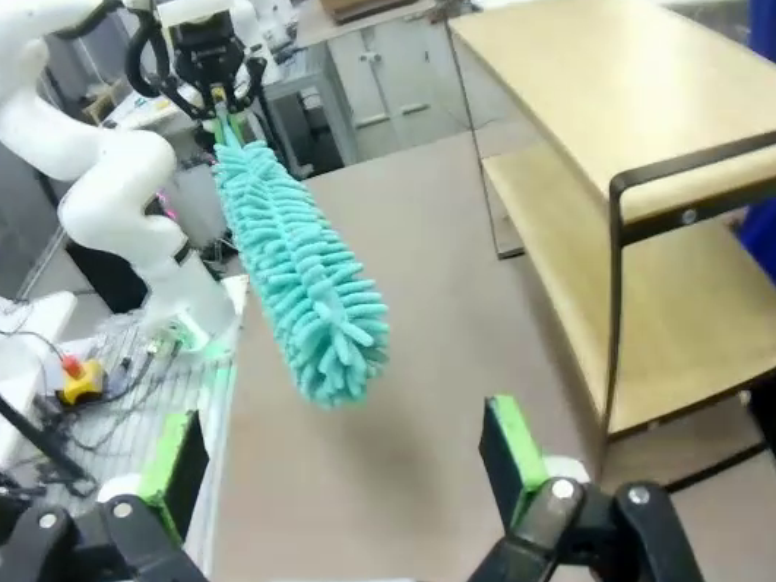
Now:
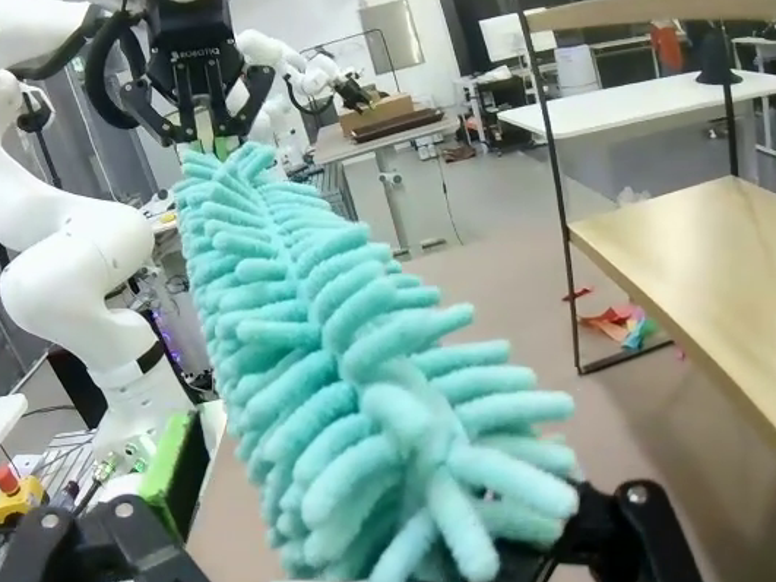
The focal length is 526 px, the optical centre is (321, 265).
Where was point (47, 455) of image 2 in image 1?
[97, 340]
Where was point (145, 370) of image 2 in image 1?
[180, 264]
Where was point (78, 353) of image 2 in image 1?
[126, 256]
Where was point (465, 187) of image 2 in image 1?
[446, 55]
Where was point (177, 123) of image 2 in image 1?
[201, 106]
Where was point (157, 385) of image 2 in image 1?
[189, 273]
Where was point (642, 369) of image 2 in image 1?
hidden
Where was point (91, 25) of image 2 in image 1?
[111, 6]
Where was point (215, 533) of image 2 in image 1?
[250, 378]
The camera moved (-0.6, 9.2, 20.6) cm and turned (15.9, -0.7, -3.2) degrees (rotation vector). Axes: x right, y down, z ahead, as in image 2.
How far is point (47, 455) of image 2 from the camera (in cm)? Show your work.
Same point in image 1: (97, 340)
Lens distortion: too large to triangulate
Depth by eye ≈ 89.2 cm
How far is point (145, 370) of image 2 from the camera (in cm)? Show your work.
Same point in image 1: (180, 264)
Lens distortion: too large to triangulate
Depth by eye ≈ 69.7 cm
